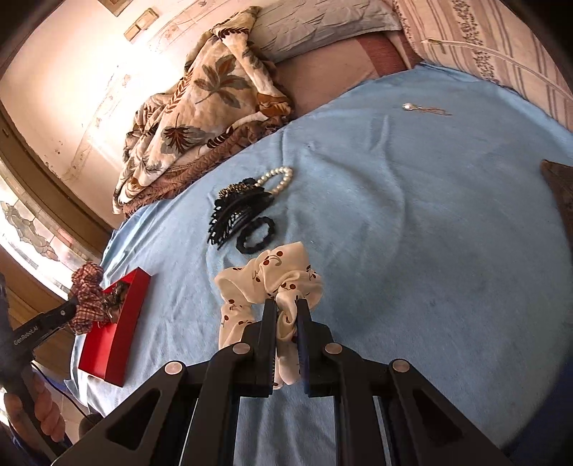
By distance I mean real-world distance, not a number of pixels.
direct distance the spot at pixel <146, 86>–the spot at pixel <305, 313>: 1059 mm
range to the white cherry-print scrunchie at <269, 283>: 120 mm
spatial distance the spot at pixel <438, 355> to the spot at pixel <433, 270>: 62 mm
lens-to-spot at pixel <146, 86> distance: 610 mm
